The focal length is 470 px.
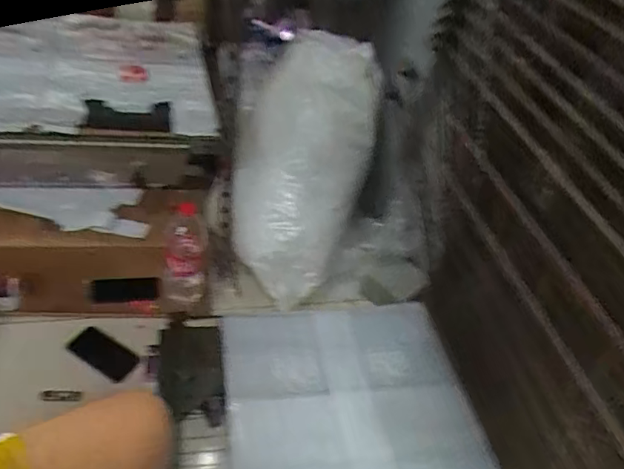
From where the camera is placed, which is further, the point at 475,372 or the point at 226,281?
the point at 226,281

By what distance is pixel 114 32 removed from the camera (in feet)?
3.950

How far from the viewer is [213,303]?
1326 millimetres

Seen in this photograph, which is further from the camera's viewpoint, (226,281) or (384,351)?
(226,281)

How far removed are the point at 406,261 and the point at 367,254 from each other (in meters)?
0.121

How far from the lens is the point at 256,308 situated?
127.0cm

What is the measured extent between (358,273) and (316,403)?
50.0cm

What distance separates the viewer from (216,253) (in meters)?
1.279

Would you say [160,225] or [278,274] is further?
[160,225]

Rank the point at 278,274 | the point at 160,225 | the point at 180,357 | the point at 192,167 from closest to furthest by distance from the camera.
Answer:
the point at 180,357 → the point at 278,274 → the point at 160,225 → the point at 192,167

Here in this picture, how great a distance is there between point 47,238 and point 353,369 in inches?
37.17

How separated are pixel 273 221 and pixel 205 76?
0.387 metres

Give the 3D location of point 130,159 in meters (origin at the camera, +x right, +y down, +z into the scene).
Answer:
(-0.598, -0.245, 1.559)

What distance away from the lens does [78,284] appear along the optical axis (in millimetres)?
1247

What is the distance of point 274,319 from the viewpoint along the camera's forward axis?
1052 millimetres

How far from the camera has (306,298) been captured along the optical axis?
1.257 m

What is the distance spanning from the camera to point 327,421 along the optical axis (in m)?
0.918

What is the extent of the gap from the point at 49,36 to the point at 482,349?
122.0 centimetres

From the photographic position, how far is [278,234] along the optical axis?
1221 mm

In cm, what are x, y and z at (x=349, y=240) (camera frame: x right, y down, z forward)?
(10.4, 1.5, 131.3)

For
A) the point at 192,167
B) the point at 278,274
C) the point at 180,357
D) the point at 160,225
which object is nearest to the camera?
the point at 180,357

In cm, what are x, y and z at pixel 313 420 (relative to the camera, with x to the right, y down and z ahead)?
(0.2, 35.9, 91.7)

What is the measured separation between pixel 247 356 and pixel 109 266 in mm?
484
